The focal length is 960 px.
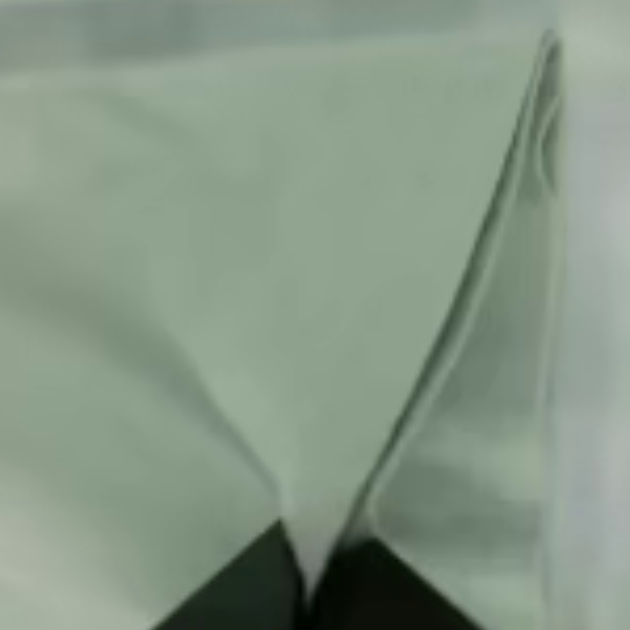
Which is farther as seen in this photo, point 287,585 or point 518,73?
point 518,73

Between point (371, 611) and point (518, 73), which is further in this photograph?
point (518, 73)

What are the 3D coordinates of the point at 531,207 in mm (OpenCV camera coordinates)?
(52, -26, 234)

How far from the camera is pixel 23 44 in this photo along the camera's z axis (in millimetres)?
295

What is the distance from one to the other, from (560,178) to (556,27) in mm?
34

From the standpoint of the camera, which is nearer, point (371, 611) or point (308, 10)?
point (371, 611)

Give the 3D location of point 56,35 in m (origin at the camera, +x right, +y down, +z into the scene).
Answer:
(-0.077, -0.083, 0.289)

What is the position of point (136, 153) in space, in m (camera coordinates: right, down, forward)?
(-0.051, -0.046, 0.277)

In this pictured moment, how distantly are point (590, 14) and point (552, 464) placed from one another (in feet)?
0.361

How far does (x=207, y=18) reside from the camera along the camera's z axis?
0.865 ft

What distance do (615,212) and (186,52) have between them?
0.405ft

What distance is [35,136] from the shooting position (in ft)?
0.946

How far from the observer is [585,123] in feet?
0.733

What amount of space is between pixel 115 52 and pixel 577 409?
0.163 m

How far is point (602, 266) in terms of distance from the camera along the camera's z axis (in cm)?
23.0

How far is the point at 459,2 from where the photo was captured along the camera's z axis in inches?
9.06

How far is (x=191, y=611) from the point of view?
0.141m

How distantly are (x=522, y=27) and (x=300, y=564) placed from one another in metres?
0.133

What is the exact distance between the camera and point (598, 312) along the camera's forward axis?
0.766ft

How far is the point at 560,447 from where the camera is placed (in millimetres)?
247

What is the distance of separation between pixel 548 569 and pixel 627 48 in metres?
0.134
